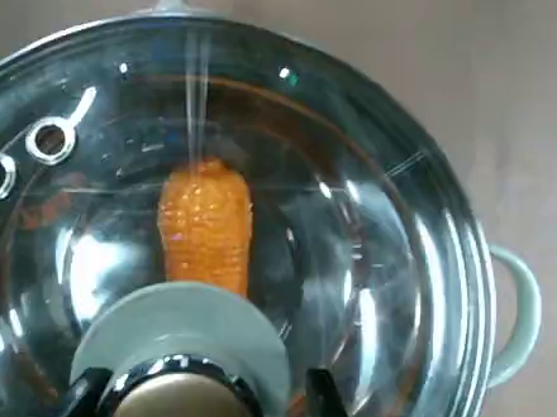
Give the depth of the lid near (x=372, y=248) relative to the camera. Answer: I'd say 21.3 cm.
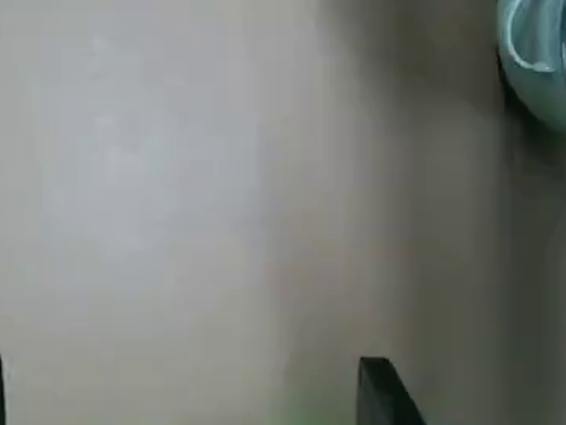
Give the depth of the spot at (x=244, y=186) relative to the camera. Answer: I'd say 61.7 cm.
